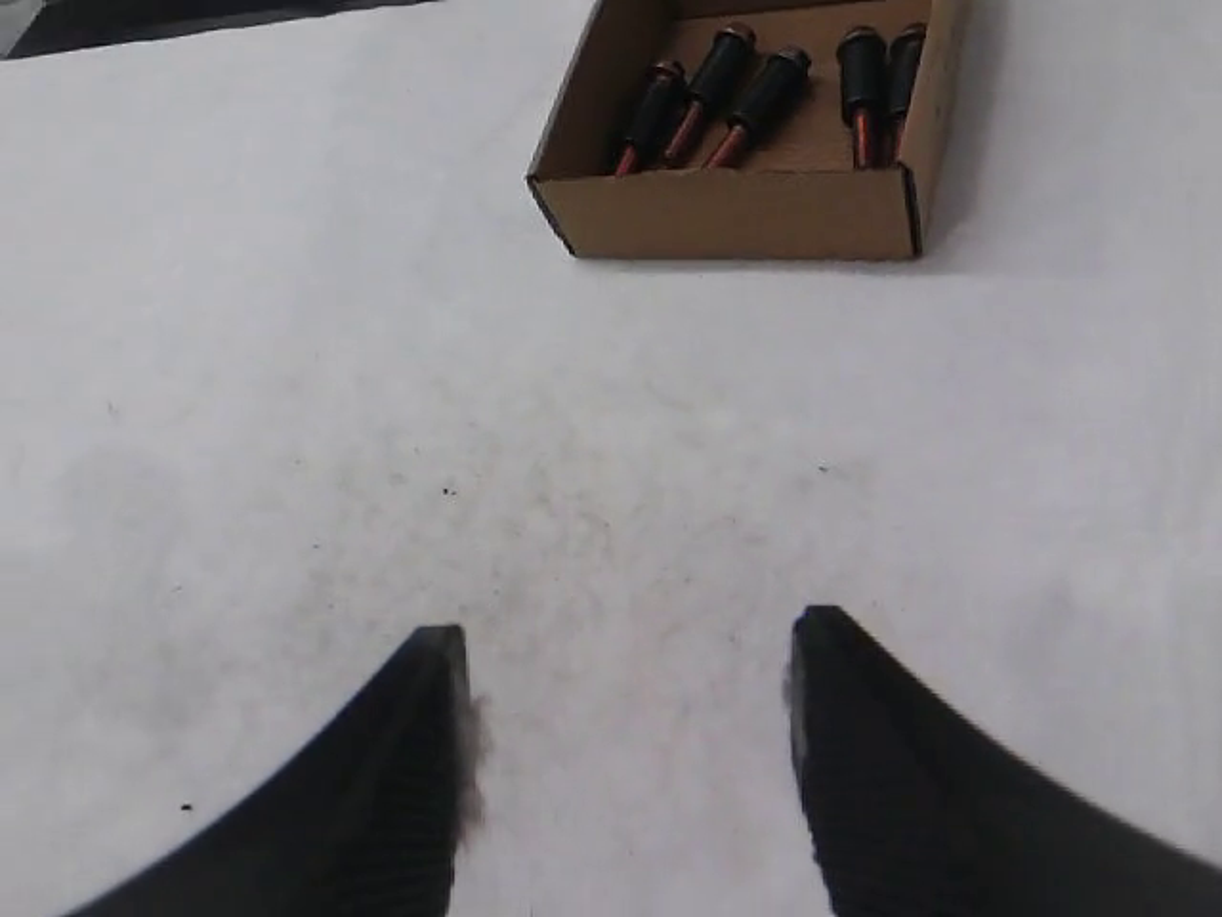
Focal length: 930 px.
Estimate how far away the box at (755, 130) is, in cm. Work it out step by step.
Physical size ~ 15.8 cm
Opposite edges: (545, 130), (946, 130)
Apparent size = 946 - 545 = 401 px
Depth = focal length * physical size / apparent size = 930 * 15.8 / 401 = 36.6 cm
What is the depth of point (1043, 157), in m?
0.351
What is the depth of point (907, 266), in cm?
34.8
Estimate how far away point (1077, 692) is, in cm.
26.0
